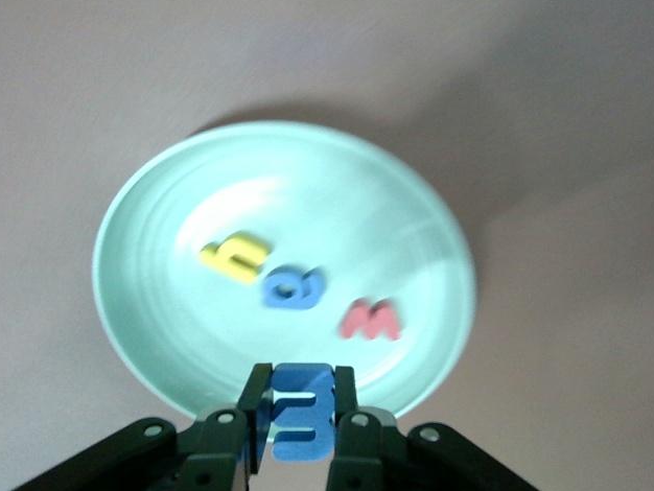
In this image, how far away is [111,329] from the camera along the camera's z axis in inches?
8.81

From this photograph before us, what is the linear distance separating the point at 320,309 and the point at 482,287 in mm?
94

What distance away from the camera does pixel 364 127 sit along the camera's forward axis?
0.196m

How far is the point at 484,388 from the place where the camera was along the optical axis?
0.267 meters

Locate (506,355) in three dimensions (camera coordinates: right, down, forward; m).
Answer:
(0.113, 0.070, 0.254)

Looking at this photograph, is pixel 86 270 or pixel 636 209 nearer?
pixel 636 209

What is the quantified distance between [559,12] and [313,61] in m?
0.107

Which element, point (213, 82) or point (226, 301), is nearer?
point (213, 82)

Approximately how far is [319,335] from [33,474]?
287 mm

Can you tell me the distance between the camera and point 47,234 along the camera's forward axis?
0.232m

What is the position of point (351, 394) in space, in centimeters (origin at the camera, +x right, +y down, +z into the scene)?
(0.8, 5.1, 13.7)

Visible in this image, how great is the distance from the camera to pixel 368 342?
246 mm

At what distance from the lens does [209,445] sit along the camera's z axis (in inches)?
4.03

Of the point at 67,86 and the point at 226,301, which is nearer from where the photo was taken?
the point at 67,86

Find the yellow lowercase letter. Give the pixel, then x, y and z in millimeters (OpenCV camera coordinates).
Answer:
[236, 256], at (-49, 6, 222)

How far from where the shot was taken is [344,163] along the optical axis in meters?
0.190

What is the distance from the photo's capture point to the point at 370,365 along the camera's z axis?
253 mm

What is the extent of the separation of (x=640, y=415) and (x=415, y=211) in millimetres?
226

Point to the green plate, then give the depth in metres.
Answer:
(303, 186), 0.203 metres
